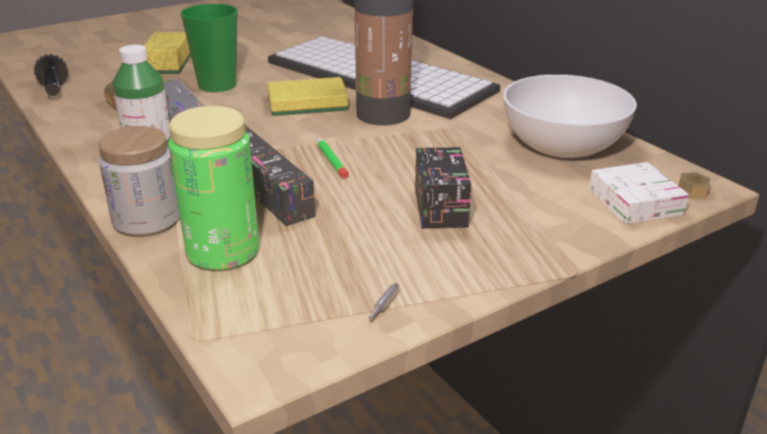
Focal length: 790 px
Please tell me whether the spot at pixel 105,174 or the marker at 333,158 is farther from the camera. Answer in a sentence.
The farther one is the marker at 333,158.

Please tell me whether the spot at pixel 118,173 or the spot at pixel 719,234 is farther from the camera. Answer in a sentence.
The farther one is the spot at pixel 719,234.

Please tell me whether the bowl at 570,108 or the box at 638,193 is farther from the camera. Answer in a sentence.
The farther one is the bowl.

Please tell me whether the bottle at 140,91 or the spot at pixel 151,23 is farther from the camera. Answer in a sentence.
The farther one is the spot at pixel 151,23.

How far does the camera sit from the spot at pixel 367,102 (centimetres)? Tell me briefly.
Approximately 106.0 cm.

